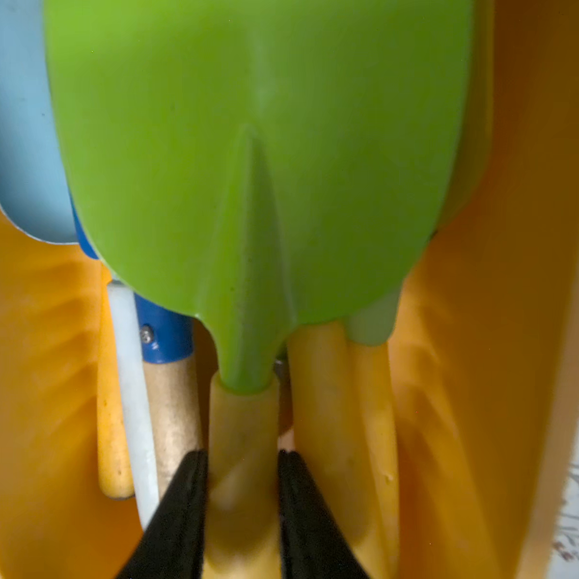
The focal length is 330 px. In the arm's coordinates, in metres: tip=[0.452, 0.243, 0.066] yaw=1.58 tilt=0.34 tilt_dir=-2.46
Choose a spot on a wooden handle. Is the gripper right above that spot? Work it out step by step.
Wooden handle: at (174, 423)
Going straight down, the gripper lands at: (247, 469)
Offset right in the picture: about -0.027 m
Offset up in the picture: about 0.005 m
Picture right, in the arm's axes = (cos(yaw), sin(yaw)) = (cos(1.58), sin(1.58)) = (-0.009, 1.000)
Picture up, in the arm's axes = (-sin(yaw), cos(yaw)) = (-1.000, -0.009)
Move = offset right * picture right + offset up * picture up = -0.027 * (-0.009, 1.000) + 0.005 * (-1.000, -0.009) = (-0.005, -0.027) m
Goal = tip + move = (0.452, 0.243) + (-0.005, -0.027) = (0.447, 0.216) m
Distance to move = sqrt((-0.005)^2 + (-0.027)^2) = 0.027 m
Lined up (within 0.02 m)? 0.027 >= 0.02, so no
